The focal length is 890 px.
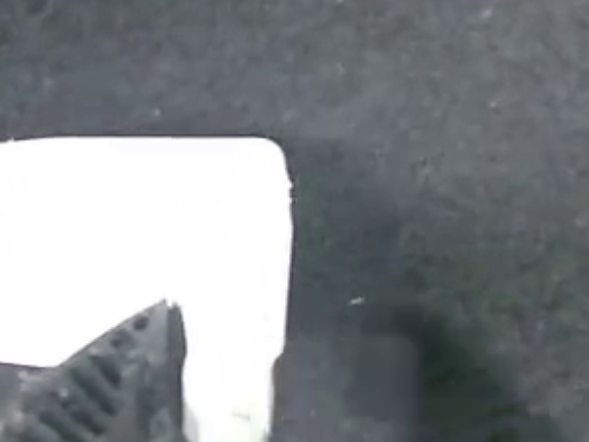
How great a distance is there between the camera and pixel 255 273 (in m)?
0.125

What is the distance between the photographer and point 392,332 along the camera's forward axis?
14.3 cm

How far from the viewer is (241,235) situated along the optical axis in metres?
0.125

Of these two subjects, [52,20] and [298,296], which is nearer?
[52,20]

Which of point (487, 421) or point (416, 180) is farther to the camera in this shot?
point (416, 180)

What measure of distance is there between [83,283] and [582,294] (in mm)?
75

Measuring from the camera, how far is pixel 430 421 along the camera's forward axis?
10.5cm

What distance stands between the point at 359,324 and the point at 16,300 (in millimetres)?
53

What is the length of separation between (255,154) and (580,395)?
0.223ft

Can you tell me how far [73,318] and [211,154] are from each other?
32mm

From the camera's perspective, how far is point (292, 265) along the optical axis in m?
0.137

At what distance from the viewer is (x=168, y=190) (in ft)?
0.412

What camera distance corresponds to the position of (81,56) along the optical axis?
0.121m

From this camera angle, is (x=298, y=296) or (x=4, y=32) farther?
(x=298, y=296)

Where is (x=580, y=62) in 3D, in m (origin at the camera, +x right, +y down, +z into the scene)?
(0.038, -0.021, 0.121)

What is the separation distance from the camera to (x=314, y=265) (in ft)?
0.451

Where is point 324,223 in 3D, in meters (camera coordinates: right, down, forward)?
(0.004, 0.000, 0.134)

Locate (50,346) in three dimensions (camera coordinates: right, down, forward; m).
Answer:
(-0.036, 0.019, 0.132)

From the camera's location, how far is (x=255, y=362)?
124 millimetres

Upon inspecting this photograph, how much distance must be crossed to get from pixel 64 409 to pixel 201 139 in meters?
0.044
